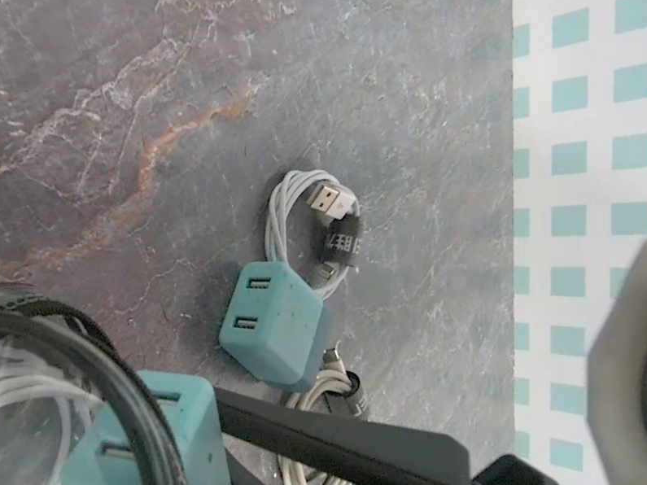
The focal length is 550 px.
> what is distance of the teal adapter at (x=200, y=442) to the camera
The teal adapter at (x=200, y=442) sits about 12.3 centimetres away.
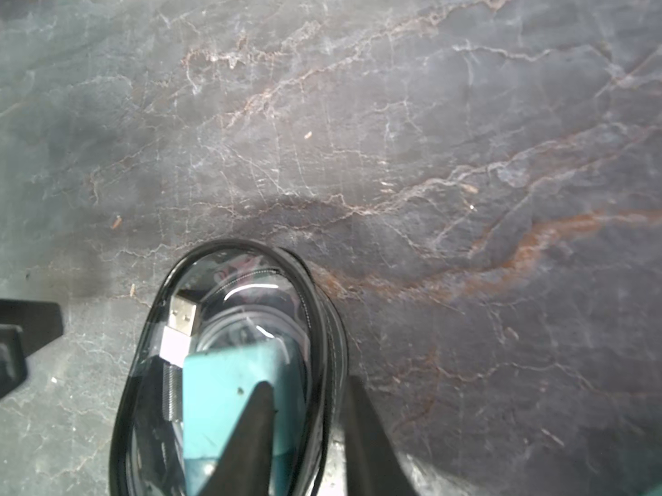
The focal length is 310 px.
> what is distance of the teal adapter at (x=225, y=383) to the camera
The teal adapter at (x=225, y=383) sits about 10.6 centimetres away.
